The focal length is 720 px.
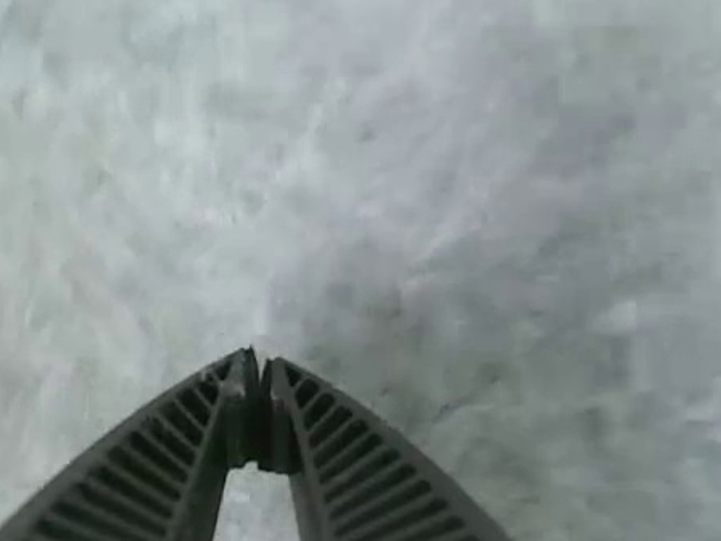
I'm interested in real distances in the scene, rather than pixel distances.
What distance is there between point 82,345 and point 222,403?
0.064 meters

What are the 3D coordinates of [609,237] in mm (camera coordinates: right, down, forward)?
(58, -8, 173)

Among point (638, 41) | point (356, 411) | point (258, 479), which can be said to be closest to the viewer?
point (356, 411)

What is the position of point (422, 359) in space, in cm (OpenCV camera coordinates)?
(1.4, 2.0, 16.6)

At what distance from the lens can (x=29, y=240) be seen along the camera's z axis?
16.8cm

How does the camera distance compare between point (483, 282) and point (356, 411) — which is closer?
point (356, 411)

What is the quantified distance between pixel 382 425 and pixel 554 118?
3.98 inches

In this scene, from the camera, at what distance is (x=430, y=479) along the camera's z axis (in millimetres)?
97

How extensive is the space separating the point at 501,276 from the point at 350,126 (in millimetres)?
51

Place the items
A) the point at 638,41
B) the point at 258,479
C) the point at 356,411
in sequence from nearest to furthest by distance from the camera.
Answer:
the point at 356,411 → the point at 258,479 → the point at 638,41

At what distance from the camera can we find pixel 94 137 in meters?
0.174

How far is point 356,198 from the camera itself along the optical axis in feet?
0.569

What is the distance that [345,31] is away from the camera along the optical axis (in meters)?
0.181

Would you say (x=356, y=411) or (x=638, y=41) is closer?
(x=356, y=411)

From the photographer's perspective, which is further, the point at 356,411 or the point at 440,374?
the point at 440,374

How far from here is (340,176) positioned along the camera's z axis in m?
0.174

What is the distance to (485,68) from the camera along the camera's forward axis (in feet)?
0.590

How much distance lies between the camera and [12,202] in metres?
0.170

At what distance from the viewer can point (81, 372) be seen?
0.163 m

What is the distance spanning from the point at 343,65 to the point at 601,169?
6.7cm

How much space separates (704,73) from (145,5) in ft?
0.455

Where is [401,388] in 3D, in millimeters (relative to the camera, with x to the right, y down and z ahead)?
(9, 27, 164)

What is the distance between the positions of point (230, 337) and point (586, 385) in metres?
0.081
